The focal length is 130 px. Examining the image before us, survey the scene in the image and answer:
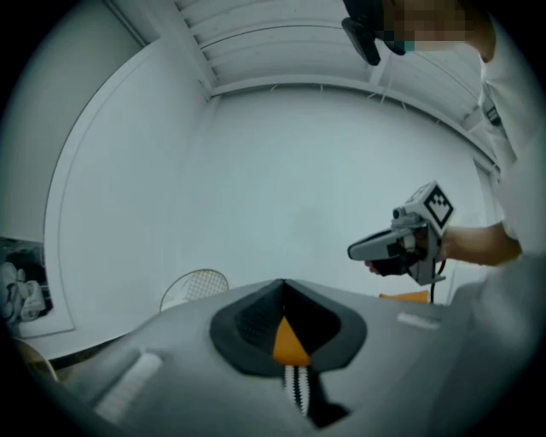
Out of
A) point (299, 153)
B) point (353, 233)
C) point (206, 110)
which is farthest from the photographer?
point (206, 110)

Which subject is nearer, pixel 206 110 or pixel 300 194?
pixel 300 194

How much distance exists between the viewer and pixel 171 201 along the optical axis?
44.54 inches

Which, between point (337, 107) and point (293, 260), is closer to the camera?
point (293, 260)

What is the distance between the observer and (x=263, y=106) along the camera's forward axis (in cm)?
125.4

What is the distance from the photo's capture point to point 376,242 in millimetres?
164

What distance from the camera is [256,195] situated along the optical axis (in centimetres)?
107.7

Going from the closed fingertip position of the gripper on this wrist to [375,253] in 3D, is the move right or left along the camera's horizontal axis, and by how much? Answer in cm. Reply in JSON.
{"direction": "right", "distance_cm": 14.4}

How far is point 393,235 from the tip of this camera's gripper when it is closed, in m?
0.172

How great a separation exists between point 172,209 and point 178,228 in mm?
216

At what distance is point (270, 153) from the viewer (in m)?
1.128

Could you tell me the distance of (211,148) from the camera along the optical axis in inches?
48.72

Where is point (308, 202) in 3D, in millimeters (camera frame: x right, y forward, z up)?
(262, 1009, 118)

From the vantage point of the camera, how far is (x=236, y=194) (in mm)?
1103

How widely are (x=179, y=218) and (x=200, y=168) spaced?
1.850ft

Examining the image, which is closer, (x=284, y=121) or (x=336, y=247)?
(x=336, y=247)

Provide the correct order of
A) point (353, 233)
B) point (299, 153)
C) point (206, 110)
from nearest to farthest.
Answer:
point (353, 233)
point (299, 153)
point (206, 110)

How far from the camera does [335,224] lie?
0.952m

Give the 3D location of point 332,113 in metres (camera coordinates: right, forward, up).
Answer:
(0.625, 1.125, 1.154)

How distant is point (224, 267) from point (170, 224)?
0.750 meters

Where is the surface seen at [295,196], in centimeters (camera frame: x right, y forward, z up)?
(16.3, 103.0, 16.9)

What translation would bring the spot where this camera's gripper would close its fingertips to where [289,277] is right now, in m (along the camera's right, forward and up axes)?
(0.098, 0.810, -0.404)

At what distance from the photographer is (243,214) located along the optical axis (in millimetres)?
1063

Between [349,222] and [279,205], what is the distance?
578mm

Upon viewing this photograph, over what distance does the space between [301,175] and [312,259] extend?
694 millimetres

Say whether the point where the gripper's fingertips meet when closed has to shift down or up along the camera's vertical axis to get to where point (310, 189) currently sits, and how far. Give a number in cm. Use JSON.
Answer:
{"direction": "up", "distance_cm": 28.0}

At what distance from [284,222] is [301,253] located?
271 millimetres
